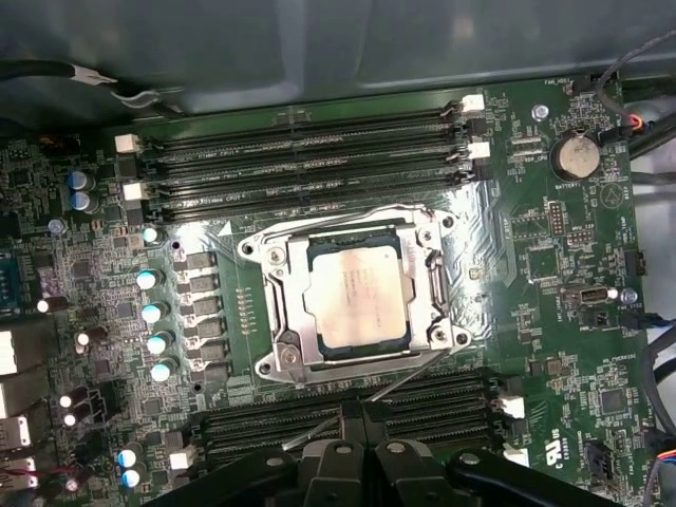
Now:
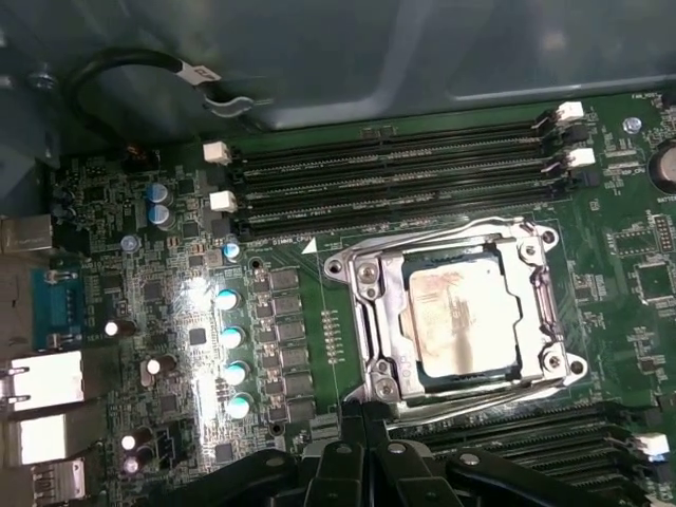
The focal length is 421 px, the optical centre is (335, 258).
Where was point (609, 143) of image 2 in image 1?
[517, 130]
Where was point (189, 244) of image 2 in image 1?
[113, 227]
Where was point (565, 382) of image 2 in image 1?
[450, 352]
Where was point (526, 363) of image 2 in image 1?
[415, 337]
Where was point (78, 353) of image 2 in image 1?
[9, 332]
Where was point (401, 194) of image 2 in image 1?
[312, 180]
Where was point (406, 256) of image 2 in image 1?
[312, 239]
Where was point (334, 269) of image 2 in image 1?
[247, 251]
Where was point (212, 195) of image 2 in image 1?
[125, 187]
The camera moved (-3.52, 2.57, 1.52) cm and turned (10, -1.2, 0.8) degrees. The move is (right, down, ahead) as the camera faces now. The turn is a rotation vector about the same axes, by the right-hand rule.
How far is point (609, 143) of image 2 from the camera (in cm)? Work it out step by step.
In image 1: (517, 130)
Lens distortion: small
Without the rotation = (517, 130) rotated by (-10, 1.2, -0.8) degrees = (519, 204)
Disparity in x = 519 - 609 = -90 px
Pixels from centre = 519 - 335 = 184 px
Depth = (focal length × move right - pixels from centre × move ahead) / disparity = (421 × (-3.52) - 184 × 1.52) / (-90) = (-1481.92 - 279.68) / (-90) = -1761.6 / (-90) = 19.6 cm
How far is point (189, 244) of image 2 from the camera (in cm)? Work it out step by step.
In image 1: (113, 227)
Lens distortion: small
Without the rotation = (113, 227) rotated by (-10, 1.2, -0.8) degrees = (124, 304)
Disparity in x = 124 - 189 = -65 px
Pixels from centre = 124 - 335 = -211 px
Depth = (focal length × move right - pixels from centre × move ahead) / disparity = (421 × (-3.52) - (-211) × 1.52) / (-65) = (-1481.92 - (-320.72)) / (-65) = -1161.2 / (-65) = 17.9 cm
